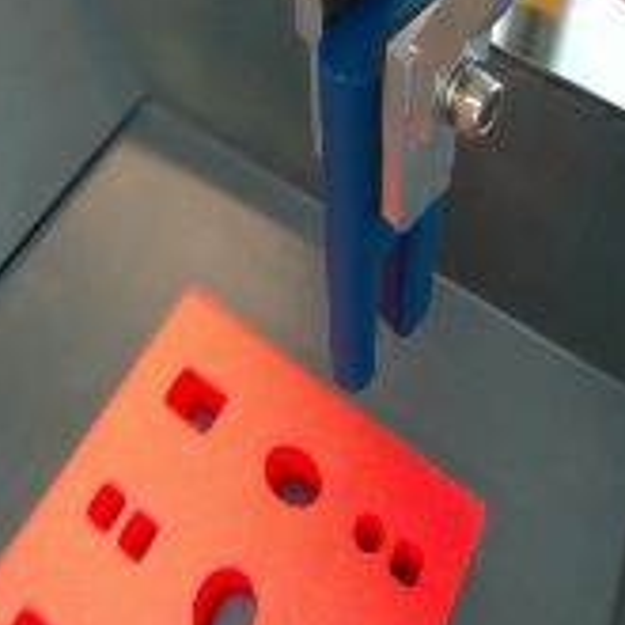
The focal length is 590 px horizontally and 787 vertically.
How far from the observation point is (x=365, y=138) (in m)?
0.134

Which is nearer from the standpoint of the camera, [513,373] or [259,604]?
[259,604]

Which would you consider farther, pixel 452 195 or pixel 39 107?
pixel 39 107

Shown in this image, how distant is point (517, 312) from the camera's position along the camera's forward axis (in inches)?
18.15

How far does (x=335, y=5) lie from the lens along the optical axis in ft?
0.421

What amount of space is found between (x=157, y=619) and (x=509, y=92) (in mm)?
325

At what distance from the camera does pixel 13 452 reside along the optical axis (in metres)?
0.431

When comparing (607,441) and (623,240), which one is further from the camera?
(607,441)

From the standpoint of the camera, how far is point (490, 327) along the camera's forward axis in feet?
1.518

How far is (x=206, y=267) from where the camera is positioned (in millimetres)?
491

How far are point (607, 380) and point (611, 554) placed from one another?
0.333ft

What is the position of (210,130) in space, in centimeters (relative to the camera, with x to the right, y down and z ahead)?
(-9.4, -12.6, 54.7)

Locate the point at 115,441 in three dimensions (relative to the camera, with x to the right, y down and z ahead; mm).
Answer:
(-122, 60, 379)

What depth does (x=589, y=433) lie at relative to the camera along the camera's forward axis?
425mm

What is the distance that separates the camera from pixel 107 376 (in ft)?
1.485

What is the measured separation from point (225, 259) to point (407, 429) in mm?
182

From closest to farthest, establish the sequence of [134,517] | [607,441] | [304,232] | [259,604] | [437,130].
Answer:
[437,130], [259,604], [134,517], [607,441], [304,232]

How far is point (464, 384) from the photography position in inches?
17.45

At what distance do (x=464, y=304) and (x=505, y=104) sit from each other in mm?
132

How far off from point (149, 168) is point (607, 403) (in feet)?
1.345

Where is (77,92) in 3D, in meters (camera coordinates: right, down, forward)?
(-0.205, -0.145, 0.524)

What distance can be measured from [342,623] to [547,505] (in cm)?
16.6

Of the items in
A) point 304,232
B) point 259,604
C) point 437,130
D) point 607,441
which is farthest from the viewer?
point 304,232
